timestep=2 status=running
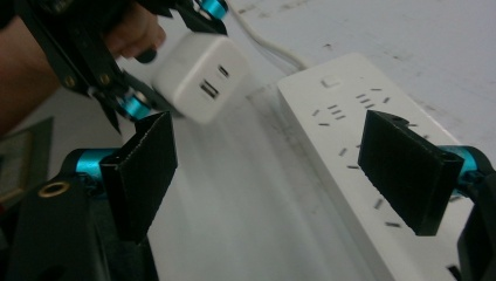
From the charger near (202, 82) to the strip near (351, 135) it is 0.116 m.
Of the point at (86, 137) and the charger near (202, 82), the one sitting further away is the point at (86, 137).
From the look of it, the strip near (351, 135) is 0.189 m from the camera.
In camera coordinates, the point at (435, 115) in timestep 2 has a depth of 0.217 m.
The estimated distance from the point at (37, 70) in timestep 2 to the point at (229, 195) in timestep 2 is 0.225 m.
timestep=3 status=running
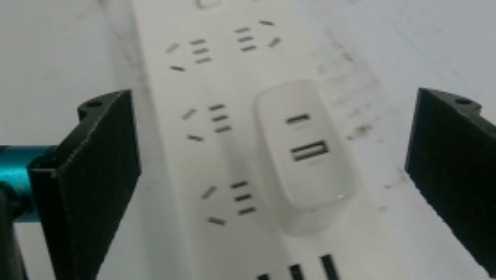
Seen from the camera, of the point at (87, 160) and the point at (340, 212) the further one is the point at (340, 212).
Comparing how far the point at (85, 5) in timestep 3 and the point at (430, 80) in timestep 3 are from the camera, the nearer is the point at (430, 80) in timestep 3.
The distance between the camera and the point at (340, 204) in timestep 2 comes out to 0.173 m.
